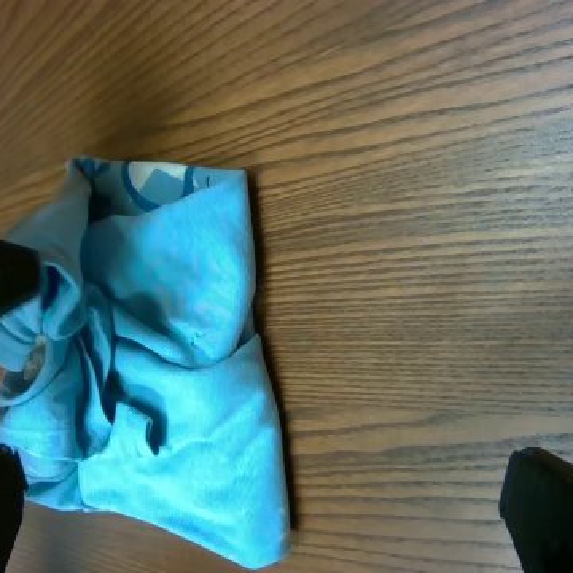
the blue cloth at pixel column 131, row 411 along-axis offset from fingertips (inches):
6
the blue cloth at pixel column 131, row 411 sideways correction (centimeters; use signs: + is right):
-7
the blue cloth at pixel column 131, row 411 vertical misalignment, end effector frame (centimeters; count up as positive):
-10
